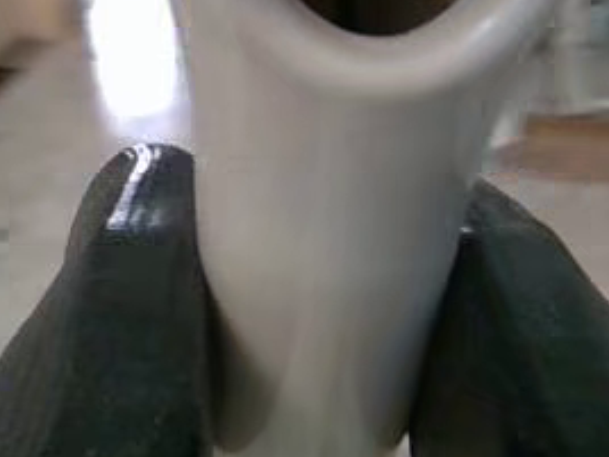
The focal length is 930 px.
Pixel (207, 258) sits 7.4 centimeters from the camera.
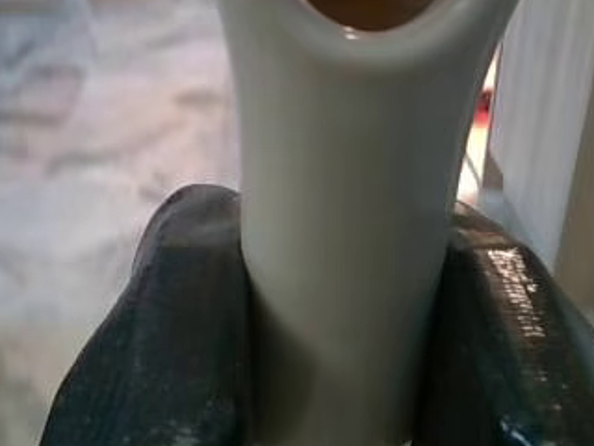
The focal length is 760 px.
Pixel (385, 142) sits 6.2 centimeters from the camera.
